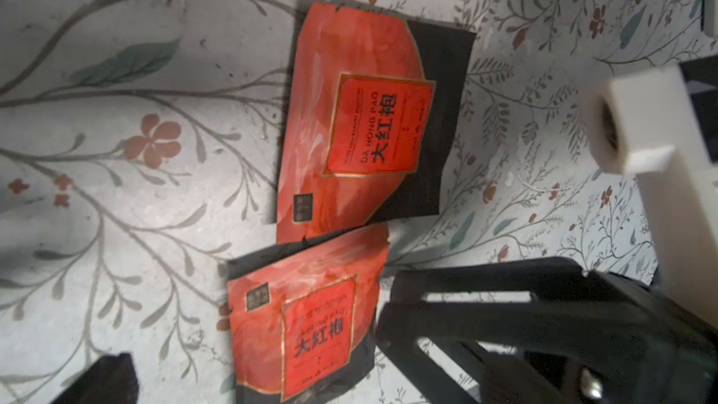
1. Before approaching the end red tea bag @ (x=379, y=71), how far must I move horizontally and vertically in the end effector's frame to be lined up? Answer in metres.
The gripper should go 0.028 m right and 0.041 m up.
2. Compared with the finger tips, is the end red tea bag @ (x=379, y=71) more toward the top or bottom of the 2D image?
The end red tea bag @ (x=379, y=71) is closer to the top edge than the finger tips.
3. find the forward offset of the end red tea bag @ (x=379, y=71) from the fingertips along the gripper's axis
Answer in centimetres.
8.5 cm from the fingertips.
